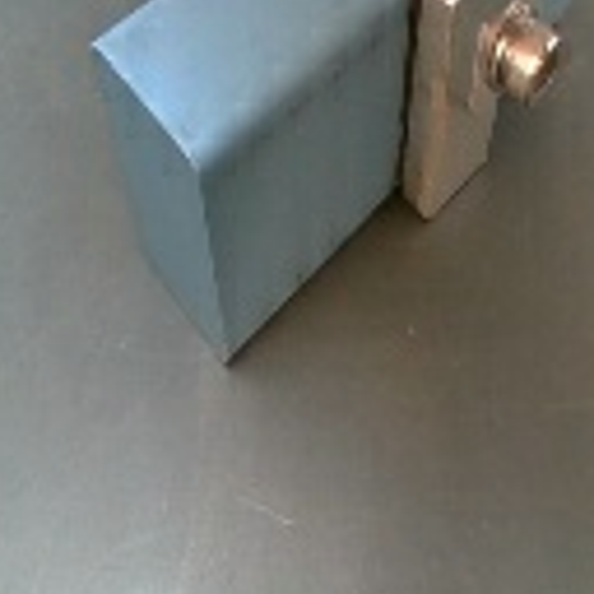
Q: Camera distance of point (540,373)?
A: about 0.125 meters
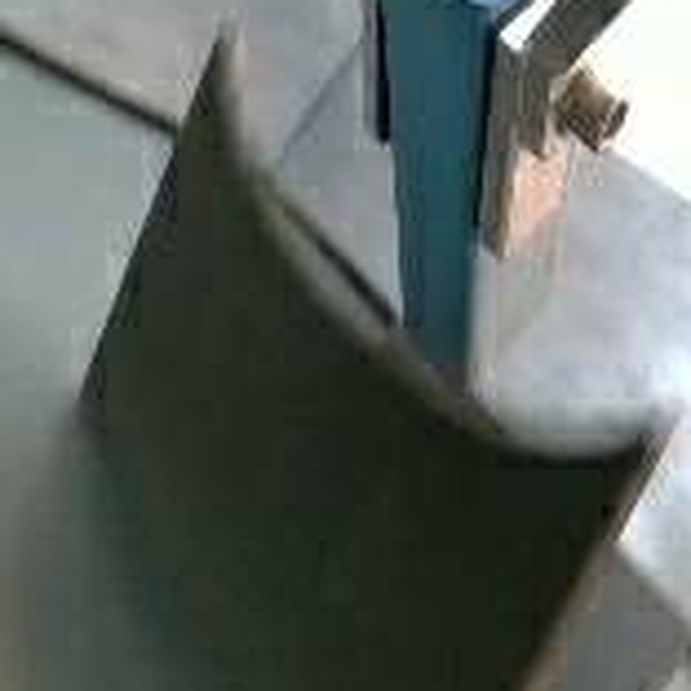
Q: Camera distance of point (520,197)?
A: about 0.143 meters
